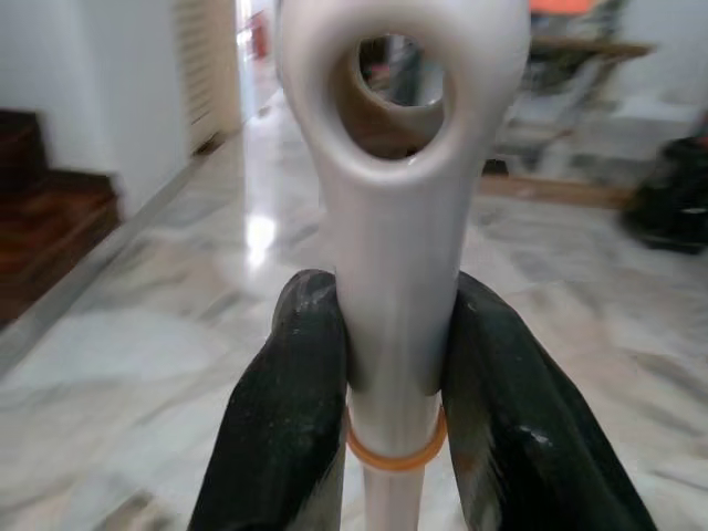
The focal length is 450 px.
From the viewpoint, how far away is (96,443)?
2.841ft

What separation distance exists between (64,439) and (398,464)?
100.2 cm

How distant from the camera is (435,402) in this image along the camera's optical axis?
0.309ft

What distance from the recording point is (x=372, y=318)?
75mm

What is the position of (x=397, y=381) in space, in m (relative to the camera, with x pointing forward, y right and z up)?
(0.084, 0.007, -0.022)

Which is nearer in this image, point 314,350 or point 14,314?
point 314,350

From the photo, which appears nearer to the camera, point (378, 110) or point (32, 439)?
point (378, 110)

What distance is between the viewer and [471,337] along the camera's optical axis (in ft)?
0.243

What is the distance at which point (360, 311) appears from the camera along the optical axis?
2.97 inches

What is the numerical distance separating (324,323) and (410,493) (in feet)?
0.228

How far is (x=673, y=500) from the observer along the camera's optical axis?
0.868m

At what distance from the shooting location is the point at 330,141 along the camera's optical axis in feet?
0.201

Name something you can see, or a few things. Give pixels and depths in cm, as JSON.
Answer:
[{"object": "broom handle", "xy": [395, 220], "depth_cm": 6.3}]

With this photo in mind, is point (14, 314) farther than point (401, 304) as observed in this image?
Yes

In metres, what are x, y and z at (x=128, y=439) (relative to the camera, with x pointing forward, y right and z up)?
(0.874, -0.453, -0.343)

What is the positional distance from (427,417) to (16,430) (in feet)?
3.529

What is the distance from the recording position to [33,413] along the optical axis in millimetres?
899
